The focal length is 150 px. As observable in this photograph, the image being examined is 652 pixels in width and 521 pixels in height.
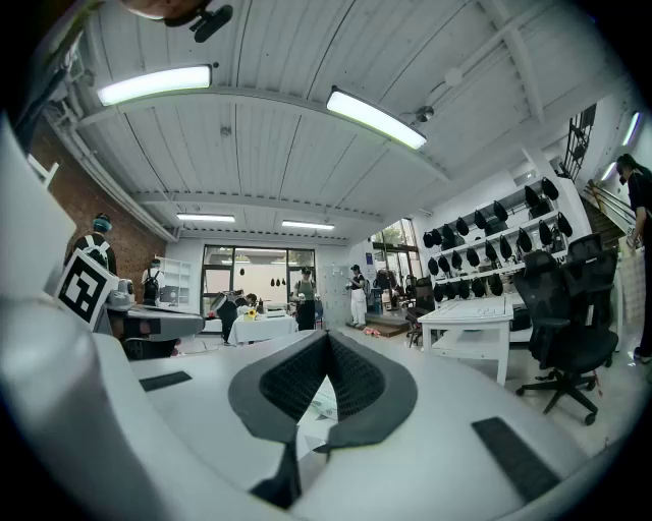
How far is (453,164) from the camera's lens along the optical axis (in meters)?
2.02

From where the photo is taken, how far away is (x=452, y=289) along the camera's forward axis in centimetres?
181.4

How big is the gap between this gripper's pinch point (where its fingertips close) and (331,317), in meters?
4.50

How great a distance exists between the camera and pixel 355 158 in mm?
2076

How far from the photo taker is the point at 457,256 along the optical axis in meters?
1.75

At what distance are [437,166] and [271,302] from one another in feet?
16.77

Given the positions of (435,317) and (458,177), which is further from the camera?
(458,177)

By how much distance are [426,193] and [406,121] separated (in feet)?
5.73

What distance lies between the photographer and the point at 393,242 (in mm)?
5900

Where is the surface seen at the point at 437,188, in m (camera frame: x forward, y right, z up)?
(2.524, 2.173, 1.306)

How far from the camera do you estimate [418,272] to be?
6.03m

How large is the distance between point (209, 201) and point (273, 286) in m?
2.92

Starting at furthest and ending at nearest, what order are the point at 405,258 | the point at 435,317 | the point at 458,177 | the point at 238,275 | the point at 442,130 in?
the point at 405,258, the point at 238,275, the point at 458,177, the point at 442,130, the point at 435,317

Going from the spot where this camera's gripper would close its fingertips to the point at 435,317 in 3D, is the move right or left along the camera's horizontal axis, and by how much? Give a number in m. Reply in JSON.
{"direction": "right", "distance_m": 0.744}

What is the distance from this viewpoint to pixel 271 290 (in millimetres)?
4438

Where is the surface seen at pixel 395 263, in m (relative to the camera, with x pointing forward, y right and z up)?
(5.755, 2.693, -0.322)

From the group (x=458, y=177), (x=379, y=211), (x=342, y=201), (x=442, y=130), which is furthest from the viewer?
(x=379, y=211)

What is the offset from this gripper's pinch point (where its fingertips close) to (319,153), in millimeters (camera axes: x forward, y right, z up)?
(1849, -105, 1500)

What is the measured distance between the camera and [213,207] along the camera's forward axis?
286.0 centimetres

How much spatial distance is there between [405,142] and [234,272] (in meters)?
4.95

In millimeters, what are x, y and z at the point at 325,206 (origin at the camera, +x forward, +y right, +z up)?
(3361, -39, 1097)

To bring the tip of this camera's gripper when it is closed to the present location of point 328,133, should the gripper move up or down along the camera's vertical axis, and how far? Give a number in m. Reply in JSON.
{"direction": "up", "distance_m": 1.582}

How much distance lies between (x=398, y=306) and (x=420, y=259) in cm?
257.0

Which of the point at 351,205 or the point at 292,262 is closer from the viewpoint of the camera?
the point at 351,205

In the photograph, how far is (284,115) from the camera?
1350 mm

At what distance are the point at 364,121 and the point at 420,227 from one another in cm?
646.9

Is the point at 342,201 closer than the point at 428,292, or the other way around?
the point at 428,292
